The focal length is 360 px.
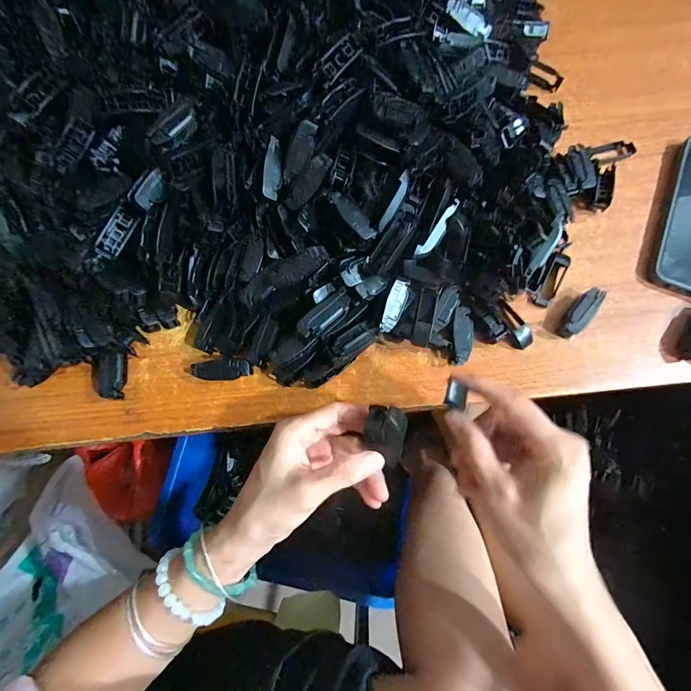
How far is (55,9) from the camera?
314 mm

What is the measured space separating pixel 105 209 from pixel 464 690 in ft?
1.388

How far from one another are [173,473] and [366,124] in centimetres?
55.4

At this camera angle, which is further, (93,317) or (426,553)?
(426,553)

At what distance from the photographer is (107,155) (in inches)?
10.91

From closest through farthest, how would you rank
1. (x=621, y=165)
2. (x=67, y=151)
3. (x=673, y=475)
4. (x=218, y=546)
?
(x=218, y=546)
(x=67, y=151)
(x=621, y=165)
(x=673, y=475)

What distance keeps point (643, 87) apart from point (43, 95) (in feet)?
1.876

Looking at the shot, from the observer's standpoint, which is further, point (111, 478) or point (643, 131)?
point (111, 478)

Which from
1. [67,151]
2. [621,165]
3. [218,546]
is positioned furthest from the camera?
[621,165]

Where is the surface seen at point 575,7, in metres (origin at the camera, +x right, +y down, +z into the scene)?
(0.262, -0.386, 0.411)

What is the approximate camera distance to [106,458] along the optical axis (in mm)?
740

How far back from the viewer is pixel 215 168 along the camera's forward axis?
0.886 feet

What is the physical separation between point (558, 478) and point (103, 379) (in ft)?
1.109

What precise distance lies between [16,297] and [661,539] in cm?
90.9

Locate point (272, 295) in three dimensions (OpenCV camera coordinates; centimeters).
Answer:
(-6.2, -4.2, 30.5)

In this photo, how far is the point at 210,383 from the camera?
0.311m

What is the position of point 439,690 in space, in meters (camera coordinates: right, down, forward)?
(0.065, 0.240, 0.250)

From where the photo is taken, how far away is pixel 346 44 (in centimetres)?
28.4

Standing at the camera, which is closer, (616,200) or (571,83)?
(616,200)

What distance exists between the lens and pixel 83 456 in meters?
0.738

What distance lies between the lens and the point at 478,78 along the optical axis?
0.338m

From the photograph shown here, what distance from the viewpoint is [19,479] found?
79.9 centimetres

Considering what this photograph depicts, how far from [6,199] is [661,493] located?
0.919 meters
